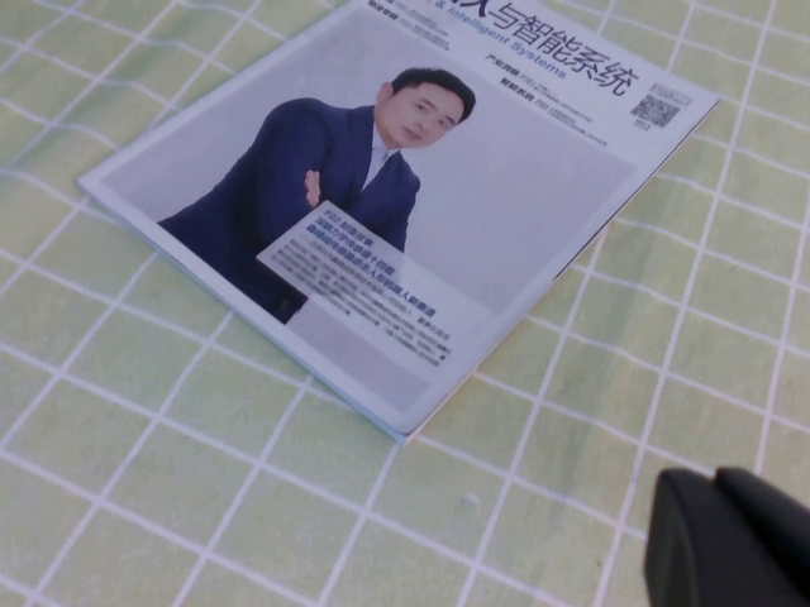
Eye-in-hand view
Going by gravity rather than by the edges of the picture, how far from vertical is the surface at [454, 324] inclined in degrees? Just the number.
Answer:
89
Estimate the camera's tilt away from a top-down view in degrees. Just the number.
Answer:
33
